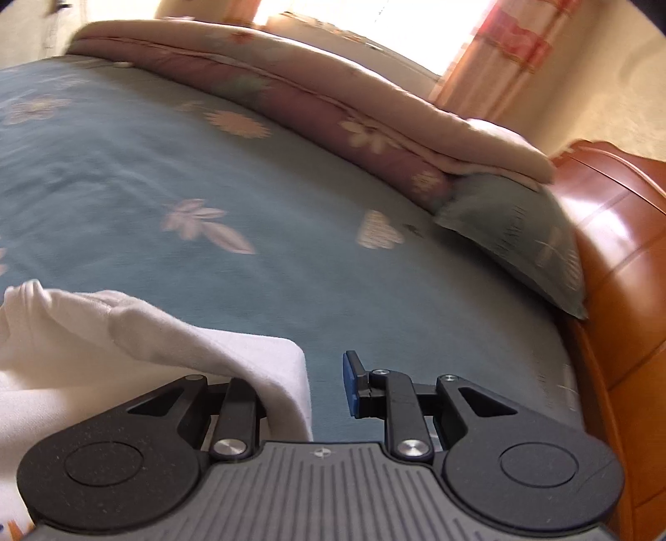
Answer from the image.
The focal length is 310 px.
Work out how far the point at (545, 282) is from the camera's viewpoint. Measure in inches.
around 21.9 inches
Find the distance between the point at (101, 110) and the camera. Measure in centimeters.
around 41.1 centimeters
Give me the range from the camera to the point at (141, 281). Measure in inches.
around 9.7 inches
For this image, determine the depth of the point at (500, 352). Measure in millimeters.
around 407 millimeters
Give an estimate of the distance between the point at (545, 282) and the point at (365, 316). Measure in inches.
around 19.2 inches
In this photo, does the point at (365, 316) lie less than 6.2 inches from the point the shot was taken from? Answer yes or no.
no
